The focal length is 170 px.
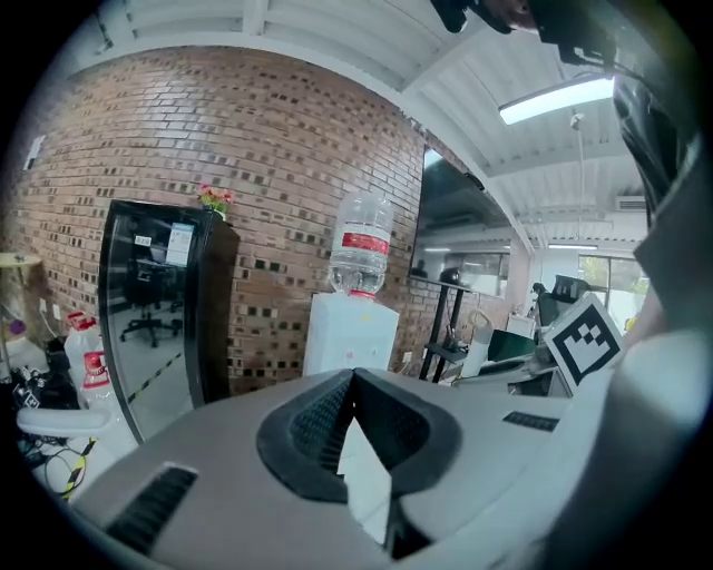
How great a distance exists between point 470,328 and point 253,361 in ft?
7.723

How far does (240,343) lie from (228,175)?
89.9cm

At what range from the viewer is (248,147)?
26.58 inches

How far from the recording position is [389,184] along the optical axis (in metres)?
1.116

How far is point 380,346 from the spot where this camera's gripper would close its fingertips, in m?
0.608

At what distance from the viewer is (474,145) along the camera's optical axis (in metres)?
1.663

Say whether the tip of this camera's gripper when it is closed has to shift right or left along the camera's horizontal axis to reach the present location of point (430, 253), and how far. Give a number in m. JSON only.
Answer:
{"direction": "right", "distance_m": 0.353}

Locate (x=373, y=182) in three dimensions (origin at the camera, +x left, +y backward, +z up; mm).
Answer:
(-104, -1055, 691)

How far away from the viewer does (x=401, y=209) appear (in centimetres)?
118.8

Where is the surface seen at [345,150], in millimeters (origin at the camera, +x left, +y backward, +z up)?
(82, -935, 860)

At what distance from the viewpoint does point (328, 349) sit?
1.887 ft

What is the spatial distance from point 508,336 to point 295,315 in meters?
2.293

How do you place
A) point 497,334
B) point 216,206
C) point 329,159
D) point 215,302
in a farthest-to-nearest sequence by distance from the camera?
point 497,334, point 329,159, point 216,206, point 215,302

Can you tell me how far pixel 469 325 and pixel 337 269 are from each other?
2025 millimetres

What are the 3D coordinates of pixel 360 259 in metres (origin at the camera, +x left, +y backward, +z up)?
(-0.007, -0.661, 0.089)

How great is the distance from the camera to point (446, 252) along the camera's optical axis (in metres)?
0.855

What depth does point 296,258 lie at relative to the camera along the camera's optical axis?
0.885m

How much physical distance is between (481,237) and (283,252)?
4.278 ft

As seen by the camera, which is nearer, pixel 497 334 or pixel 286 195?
pixel 286 195

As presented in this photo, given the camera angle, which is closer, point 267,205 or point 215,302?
point 215,302

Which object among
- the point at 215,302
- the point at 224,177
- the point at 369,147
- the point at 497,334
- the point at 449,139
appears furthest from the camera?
the point at 497,334

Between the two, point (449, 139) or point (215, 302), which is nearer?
point (215, 302)

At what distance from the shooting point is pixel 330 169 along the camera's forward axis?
2.977ft

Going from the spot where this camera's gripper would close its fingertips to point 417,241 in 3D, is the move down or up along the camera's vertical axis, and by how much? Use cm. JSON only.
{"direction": "up", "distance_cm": 24.7}

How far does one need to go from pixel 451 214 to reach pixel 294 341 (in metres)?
1.167

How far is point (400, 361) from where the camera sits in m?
1.351

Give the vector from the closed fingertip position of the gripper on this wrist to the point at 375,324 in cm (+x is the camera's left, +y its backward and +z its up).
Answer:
(-6.1, -53.9, -11.3)
